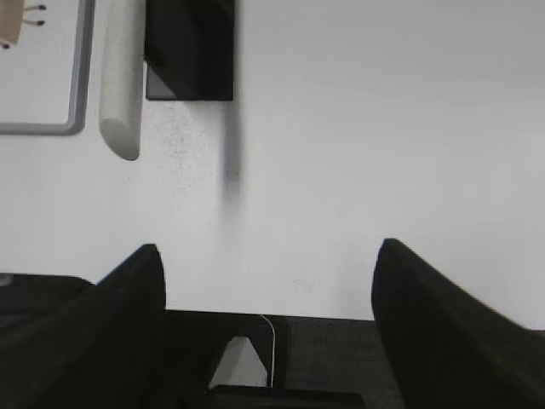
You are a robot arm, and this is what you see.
| depth to the point at (54, 260) | 36.7 centimetres |
| depth to the point at (272, 235) | 35.8 centimetres |
| depth to the point at (209, 96) | 37.2 centimetres |
| depth to the point at (88, 114) | 38.1 centimetres |
| depth to the point at (376, 98) | 36.5 centimetres |
| depth to the point at (217, 69) | 37.4 centimetres |
| the point at (54, 260) → the point at (54, 194) length | 5.8 centimetres |
